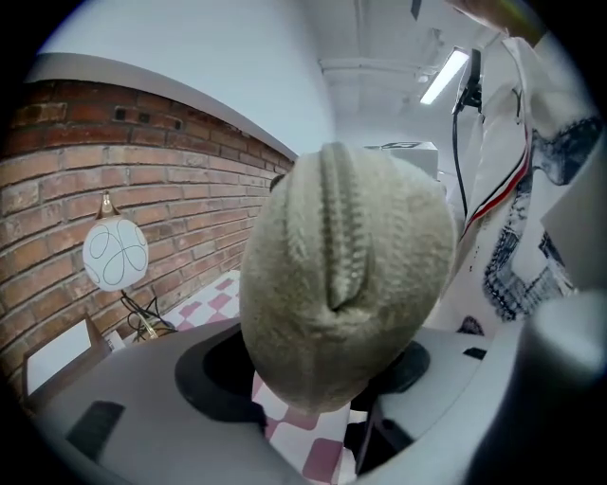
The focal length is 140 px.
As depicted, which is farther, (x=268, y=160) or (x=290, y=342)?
(x=268, y=160)

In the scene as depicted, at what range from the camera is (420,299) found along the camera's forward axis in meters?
0.050

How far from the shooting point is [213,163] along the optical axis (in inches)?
19.05

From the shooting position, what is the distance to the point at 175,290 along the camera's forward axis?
0.408 metres

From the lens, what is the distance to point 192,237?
1.513 feet

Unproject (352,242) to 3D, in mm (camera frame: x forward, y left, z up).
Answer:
(54, -19, 1)

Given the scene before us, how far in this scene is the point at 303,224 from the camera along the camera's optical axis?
5.7 centimetres

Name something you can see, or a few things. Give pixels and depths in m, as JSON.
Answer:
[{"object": "case", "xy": [340, 283], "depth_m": 0.055}]

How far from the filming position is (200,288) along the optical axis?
51.6 cm

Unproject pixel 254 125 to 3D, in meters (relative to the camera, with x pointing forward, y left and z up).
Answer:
(0.480, 0.201, 0.511)

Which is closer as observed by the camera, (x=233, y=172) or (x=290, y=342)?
(x=290, y=342)

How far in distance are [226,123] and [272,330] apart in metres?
0.778

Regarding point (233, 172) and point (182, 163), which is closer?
point (182, 163)

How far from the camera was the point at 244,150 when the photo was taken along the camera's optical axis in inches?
24.55

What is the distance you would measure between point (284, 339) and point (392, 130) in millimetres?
3478

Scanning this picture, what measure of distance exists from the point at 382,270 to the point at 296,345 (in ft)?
0.170

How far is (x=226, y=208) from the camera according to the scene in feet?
1.994

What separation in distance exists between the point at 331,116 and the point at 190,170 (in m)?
2.442
